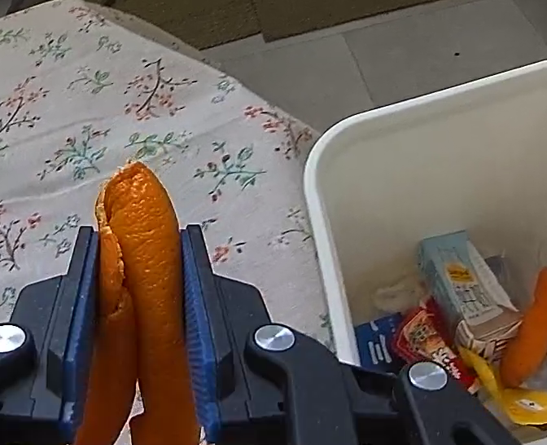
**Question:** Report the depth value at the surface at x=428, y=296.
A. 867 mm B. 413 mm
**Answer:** B. 413 mm

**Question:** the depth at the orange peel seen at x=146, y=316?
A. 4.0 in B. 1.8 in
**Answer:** A. 4.0 in

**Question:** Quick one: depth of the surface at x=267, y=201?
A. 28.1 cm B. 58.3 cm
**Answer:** A. 28.1 cm

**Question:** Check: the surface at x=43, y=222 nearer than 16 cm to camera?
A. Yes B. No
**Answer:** B. No

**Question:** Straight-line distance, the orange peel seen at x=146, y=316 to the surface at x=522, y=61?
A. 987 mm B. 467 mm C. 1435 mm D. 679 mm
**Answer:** D. 679 mm

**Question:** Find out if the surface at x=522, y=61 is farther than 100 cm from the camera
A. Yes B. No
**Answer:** B. No

